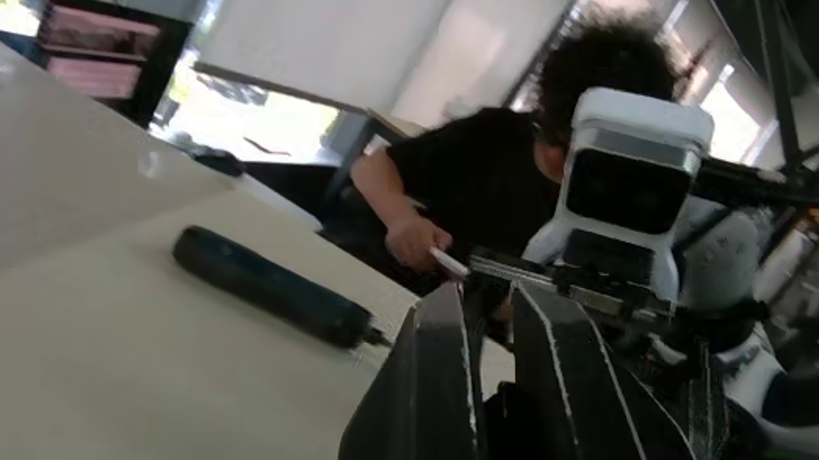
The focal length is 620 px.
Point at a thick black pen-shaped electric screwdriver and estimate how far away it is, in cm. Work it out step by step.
Location: (224, 263)
Edge pixels: (272, 311), (292, 272)
Size in pixels = √((292 − 272)² + (311 − 272)²) = 44 px
True size ≈ 3.6 cm
Distance from the camera = focal length × true size / size in pixels = 620 × 3.6 / 44 = 50.7 cm
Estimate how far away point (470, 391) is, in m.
0.07
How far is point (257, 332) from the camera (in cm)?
47.7
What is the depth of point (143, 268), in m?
0.47
